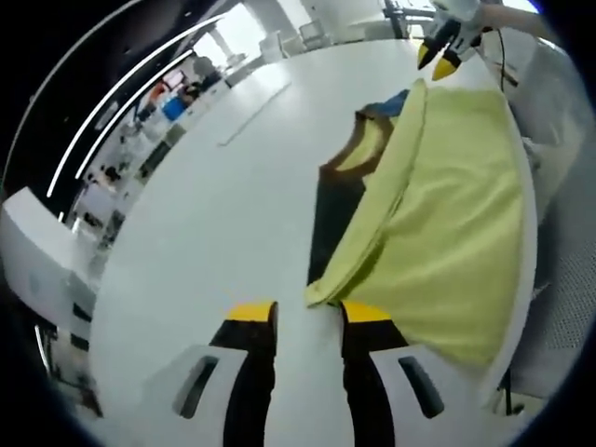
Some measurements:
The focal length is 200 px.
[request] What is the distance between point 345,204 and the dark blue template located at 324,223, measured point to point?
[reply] 2.9 cm.
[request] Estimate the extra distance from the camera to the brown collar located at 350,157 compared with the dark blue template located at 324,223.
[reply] 3.3 cm.
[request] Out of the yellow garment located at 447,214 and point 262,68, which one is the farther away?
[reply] Point 262,68.
